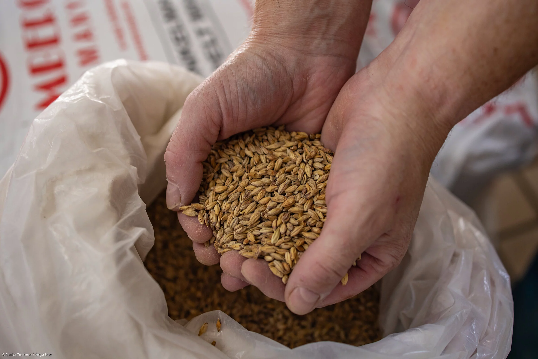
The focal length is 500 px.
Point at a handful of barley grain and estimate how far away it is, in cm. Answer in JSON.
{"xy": [265, 196], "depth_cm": 28.5}
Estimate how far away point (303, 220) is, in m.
0.27
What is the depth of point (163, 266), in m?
0.33
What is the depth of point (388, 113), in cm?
25.5
